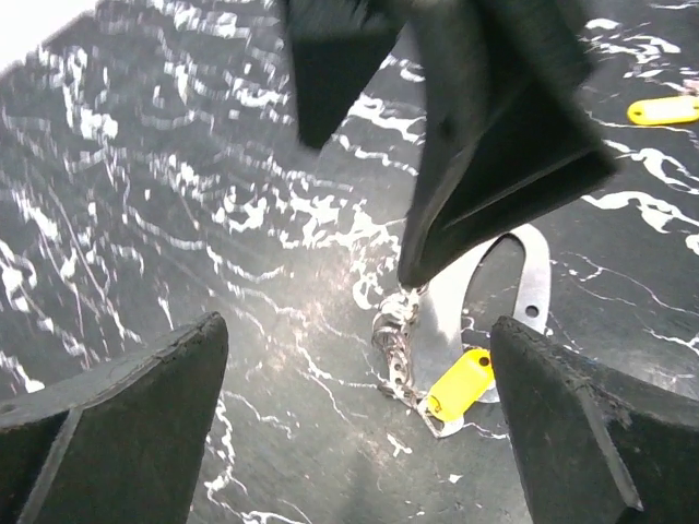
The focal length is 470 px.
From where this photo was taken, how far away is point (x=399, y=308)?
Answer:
Point (x=399, y=308) sits about 304 mm away.
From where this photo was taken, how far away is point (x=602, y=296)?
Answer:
Point (x=602, y=296) sits about 284 mm away.
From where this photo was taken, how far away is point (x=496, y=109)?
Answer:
Point (x=496, y=109) sits about 112 mm away.
